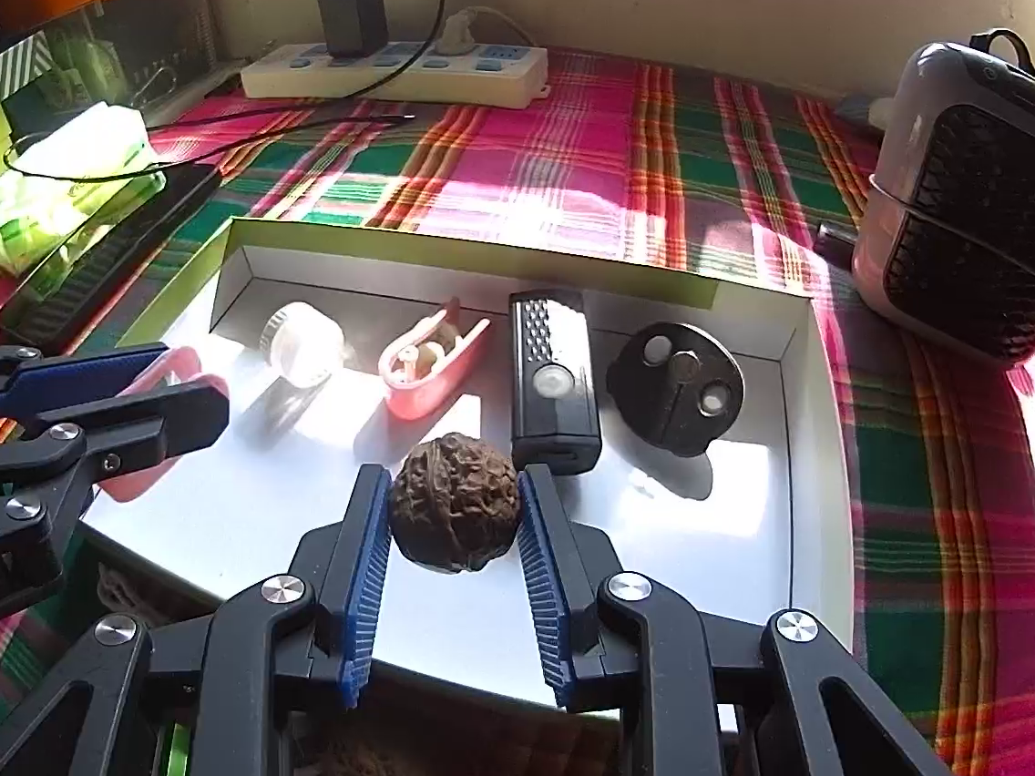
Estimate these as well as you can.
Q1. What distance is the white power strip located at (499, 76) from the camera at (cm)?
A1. Its depth is about 35.7 centimeters.

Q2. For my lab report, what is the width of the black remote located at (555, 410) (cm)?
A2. The black remote located at (555, 410): about 2.5 centimeters.

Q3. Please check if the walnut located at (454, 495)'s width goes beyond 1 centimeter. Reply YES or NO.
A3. YES.

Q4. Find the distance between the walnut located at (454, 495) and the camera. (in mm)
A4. The depth is 107 millimeters.

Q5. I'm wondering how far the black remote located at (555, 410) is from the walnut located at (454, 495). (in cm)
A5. They're about 6.7 centimeters apart.

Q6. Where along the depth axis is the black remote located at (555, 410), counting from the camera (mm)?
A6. About 166 millimeters from the camera.

